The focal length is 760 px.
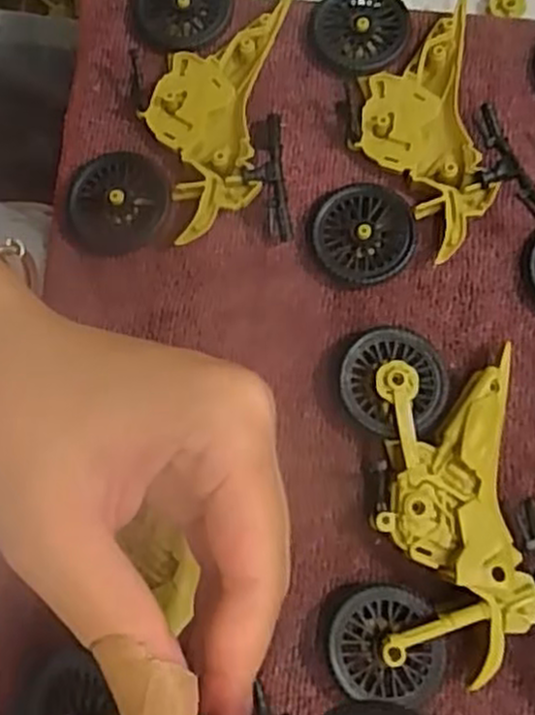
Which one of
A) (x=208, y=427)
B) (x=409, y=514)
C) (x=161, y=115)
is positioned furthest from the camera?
(x=161, y=115)

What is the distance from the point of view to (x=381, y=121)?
280mm

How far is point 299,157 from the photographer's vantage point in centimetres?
28.4

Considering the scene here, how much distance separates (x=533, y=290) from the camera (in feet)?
0.922

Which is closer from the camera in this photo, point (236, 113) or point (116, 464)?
point (116, 464)

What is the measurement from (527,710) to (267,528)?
0.145 meters

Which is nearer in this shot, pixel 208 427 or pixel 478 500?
pixel 208 427

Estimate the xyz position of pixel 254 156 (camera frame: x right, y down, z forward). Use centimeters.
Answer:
(-0.5, -7.3, 27.1)

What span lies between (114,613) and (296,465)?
0.374 feet

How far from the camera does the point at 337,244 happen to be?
0.899 ft

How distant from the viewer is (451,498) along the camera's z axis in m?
0.256

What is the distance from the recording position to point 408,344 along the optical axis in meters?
0.266

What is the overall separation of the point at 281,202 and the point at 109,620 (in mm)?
155

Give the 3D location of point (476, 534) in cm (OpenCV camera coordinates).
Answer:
(6.5, 5.5, 25.2)

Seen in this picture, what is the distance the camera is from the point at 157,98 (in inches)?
10.87

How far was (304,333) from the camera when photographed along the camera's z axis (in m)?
0.276

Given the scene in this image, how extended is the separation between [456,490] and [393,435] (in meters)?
0.026

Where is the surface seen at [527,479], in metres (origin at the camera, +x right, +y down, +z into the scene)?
(0.088, 0.041, 0.272)

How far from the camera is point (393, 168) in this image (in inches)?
11.00

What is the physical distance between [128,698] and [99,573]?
2.6 cm

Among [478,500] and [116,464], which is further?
[478,500]

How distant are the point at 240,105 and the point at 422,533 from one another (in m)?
0.163

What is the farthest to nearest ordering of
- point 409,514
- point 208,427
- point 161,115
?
point 161,115 > point 409,514 > point 208,427
